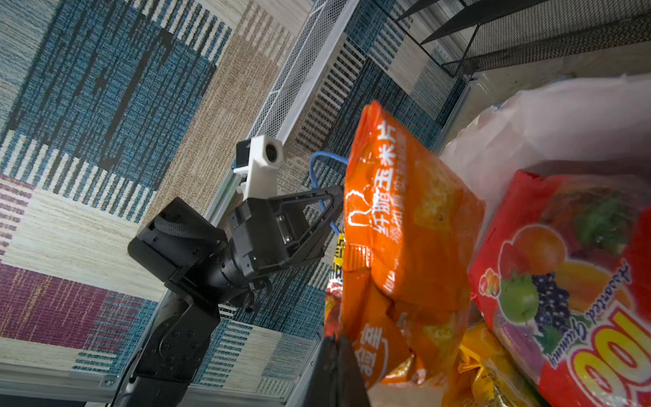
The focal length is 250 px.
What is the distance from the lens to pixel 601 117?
162 mm

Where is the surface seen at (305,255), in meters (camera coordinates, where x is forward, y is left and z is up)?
(0.256, 0.020, -0.049)

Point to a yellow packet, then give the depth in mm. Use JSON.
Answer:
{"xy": [487, 384], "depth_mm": 212}

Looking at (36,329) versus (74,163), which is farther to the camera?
(36,329)

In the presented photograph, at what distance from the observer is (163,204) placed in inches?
20.69

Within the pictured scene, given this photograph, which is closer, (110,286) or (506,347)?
(506,347)

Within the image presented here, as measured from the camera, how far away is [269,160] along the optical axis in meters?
0.29

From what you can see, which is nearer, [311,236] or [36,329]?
[311,236]

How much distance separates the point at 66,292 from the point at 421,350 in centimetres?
67.4

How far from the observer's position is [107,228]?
502 mm

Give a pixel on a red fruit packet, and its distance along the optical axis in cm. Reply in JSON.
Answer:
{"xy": [605, 297], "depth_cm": 14.4}

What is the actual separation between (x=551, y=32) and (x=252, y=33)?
565 millimetres

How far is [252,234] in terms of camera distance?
237 millimetres

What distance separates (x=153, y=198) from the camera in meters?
0.52

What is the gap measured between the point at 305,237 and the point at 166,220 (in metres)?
0.14

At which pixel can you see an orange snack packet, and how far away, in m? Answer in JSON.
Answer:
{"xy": [404, 227], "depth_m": 0.096}

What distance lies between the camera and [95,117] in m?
0.46

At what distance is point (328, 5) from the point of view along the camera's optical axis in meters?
0.46

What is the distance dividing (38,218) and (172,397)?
1.387ft

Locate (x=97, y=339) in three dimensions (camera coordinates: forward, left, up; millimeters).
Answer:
(542, 468, -263)
